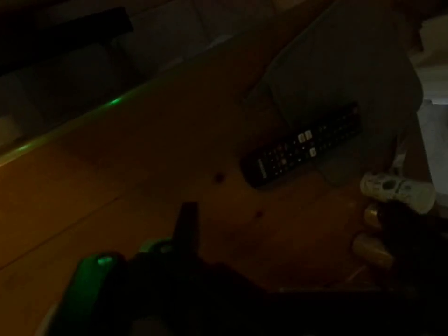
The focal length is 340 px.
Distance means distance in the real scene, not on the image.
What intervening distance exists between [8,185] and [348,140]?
1.316ft

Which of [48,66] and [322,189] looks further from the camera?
[48,66]

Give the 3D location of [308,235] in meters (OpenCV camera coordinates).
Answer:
(0.117, 0.094, 0.474)

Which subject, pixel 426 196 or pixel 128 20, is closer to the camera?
pixel 426 196

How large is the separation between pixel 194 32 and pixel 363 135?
36.05 inches

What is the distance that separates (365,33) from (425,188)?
0.212 meters

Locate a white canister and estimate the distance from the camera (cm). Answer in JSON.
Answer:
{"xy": [398, 192], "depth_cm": 44.3}

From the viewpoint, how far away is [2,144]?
1018mm

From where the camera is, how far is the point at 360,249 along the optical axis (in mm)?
508

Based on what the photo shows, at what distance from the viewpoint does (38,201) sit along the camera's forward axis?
0.320 meters

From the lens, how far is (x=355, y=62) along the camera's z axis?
44.8 centimetres

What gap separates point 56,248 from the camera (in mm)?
333

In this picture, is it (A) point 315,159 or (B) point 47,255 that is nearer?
(B) point 47,255

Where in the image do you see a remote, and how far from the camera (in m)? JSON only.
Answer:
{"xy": [300, 144], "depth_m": 0.408}

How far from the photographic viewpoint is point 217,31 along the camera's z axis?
1261 mm

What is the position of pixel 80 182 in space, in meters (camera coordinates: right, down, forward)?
(-0.138, 0.013, 0.333)

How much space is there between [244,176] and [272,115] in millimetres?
82

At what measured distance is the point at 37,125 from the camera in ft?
3.443

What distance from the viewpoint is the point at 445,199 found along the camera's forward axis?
730 mm
